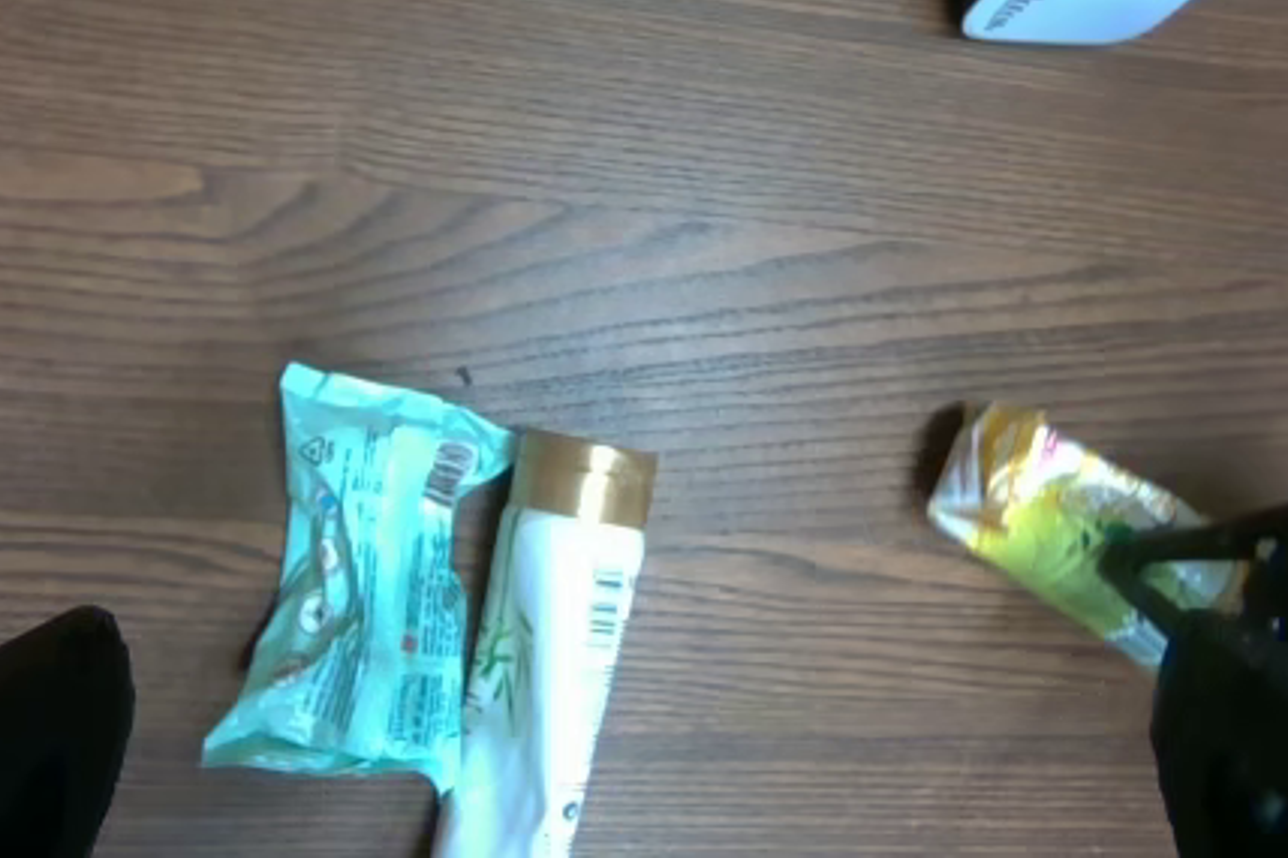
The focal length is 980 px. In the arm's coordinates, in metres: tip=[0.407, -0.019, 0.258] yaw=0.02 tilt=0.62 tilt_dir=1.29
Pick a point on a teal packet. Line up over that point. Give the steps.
Teal packet: at (344, 708)
Where the gripper would land: (472, 511)
Offset right in the picture ~ -0.039 m
Offset up in the picture ~ -0.059 m
Picture right, in the arm's axes = (cos(yaw), sin(yaw)) = (cos(0.02), sin(0.02)) = (1.000, 0.020)
Picture up, in the arm's axes = (-sin(yaw), cos(yaw)) = (-0.020, 1.000)
Move = offset right * picture right + offset up * picture up = -0.039 * (1.000, 0.020) + (-0.059) * (-0.020, 1.000) = (-0.038, -0.060) m
New position = tip + move = (0.407, -0.019) + (-0.038, -0.060) = (0.369, -0.079) m
Distance to move = sqrt((-0.038)**2 + (-0.060)**2) = 0.071 m
Lined up to begin with (within 0.02 m)? 0.071 >= 0.02, so no
